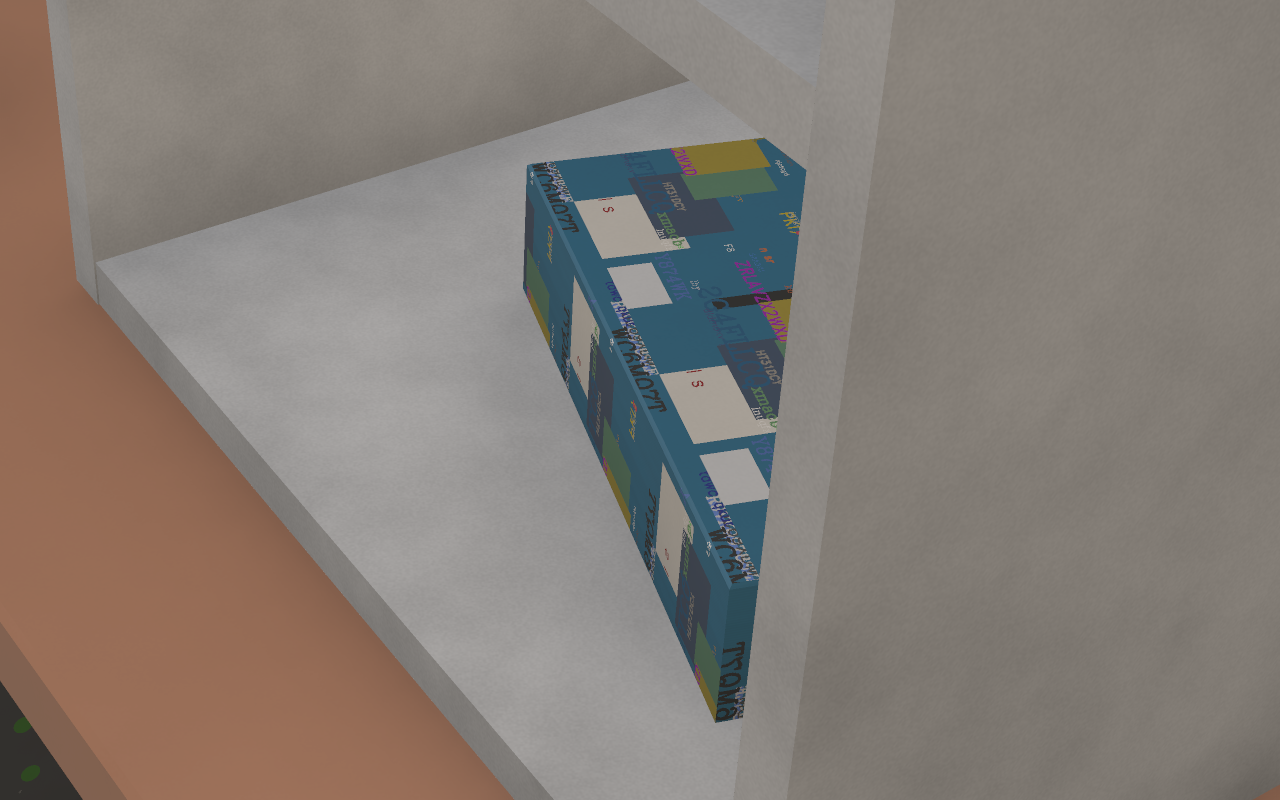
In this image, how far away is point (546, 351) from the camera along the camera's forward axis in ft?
1.919

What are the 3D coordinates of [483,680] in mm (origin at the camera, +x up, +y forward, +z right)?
(-58, 494, -32)

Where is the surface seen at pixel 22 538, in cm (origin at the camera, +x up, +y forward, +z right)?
(-3.2, 54.4, -14.1)

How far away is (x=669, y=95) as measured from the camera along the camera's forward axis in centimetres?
68.5

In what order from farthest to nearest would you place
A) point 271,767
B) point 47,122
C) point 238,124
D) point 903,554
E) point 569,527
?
point 47,122 > point 238,124 > point 569,527 > point 271,767 > point 903,554

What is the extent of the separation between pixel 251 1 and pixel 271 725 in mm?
189

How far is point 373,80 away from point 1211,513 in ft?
0.939

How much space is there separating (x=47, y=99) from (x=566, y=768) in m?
0.315

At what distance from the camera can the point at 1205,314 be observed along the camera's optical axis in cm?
38.2

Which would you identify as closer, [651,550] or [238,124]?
[651,550]

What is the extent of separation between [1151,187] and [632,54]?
0.336 meters

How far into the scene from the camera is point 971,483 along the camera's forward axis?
36.9cm

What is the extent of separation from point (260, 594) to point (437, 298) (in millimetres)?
102

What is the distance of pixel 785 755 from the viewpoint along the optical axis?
1.260ft

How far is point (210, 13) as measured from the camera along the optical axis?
58.3cm

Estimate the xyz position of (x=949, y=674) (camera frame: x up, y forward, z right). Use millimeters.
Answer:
(-46, 397, 52)

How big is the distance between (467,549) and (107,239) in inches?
5.65

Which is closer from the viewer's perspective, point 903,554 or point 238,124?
point 903,554

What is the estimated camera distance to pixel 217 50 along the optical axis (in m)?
0.591

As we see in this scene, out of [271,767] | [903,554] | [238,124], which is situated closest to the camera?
[903,554]

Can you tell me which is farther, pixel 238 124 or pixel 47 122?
pixel 47 122

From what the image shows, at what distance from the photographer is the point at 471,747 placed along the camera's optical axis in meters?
0.496

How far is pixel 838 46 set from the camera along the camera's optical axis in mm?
312
